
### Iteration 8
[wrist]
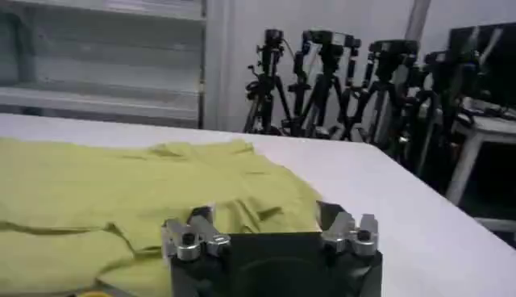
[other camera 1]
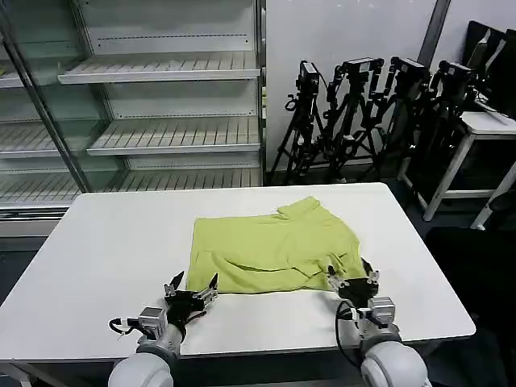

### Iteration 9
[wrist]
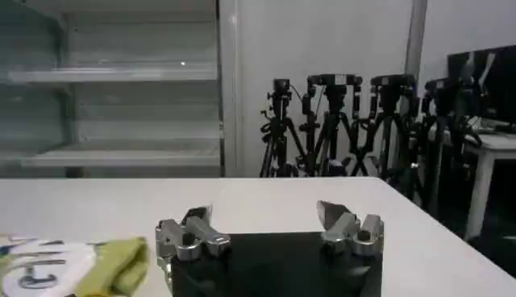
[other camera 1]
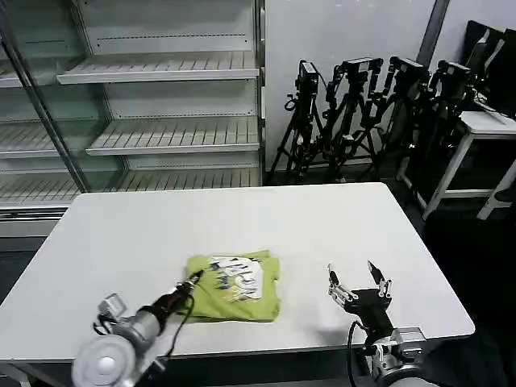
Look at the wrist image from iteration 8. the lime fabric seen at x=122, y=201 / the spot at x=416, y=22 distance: 180.2 cm.
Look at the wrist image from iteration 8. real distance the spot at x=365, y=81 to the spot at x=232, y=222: 127.7 cm.

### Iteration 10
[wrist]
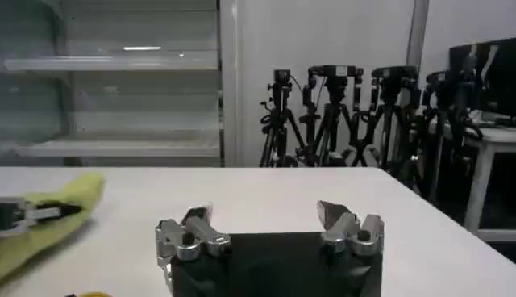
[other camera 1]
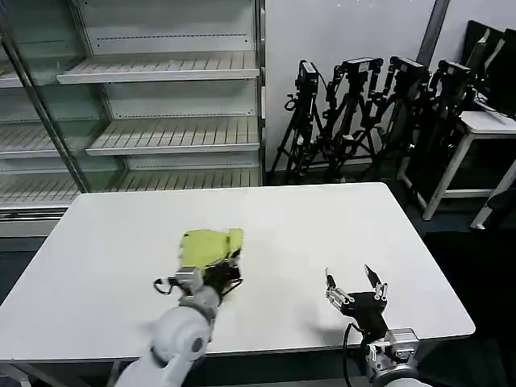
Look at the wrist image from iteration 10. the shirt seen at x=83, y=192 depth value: 38.2 cm.
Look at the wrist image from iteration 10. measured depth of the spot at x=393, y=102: 126.8 cm.
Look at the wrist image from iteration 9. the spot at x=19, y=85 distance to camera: 119.8 cm.
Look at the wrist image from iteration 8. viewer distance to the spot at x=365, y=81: 135.4 cm.
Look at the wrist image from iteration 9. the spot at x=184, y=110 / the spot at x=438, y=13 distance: 161.9 cm.
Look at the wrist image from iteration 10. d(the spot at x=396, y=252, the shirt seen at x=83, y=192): 44.4 cm.
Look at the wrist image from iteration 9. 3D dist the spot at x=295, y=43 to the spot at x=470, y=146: 106.8 cm.
